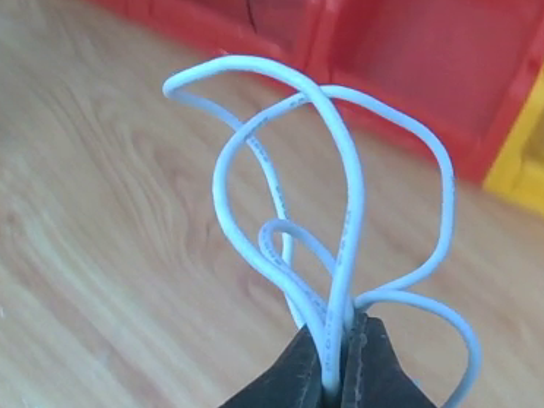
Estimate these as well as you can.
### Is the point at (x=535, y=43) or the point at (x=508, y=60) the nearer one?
It looks like the point at (x=535, y=43) is nearer.

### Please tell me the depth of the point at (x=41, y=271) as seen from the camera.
Roughly 42cm from the viewpoint.

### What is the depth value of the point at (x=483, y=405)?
Around 36cm.

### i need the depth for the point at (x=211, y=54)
41cm from the camera.

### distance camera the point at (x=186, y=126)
I'd say 43cm.

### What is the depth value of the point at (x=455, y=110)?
40cm, roughly.

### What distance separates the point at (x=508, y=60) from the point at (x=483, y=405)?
It comes to 22cm.

